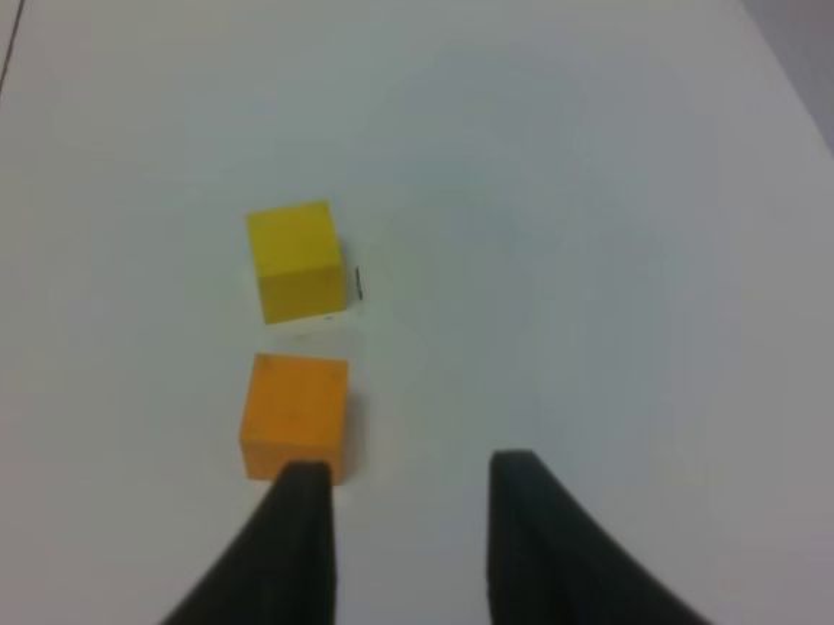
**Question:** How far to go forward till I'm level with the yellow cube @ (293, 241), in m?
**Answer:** 0.292 meters.

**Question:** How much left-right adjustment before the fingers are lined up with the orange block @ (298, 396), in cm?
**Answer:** Left by 2.7 centimeters.

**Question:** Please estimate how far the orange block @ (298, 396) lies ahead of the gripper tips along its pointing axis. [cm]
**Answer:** 22.2 centimeters.

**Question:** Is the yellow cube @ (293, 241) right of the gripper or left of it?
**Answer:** Left.

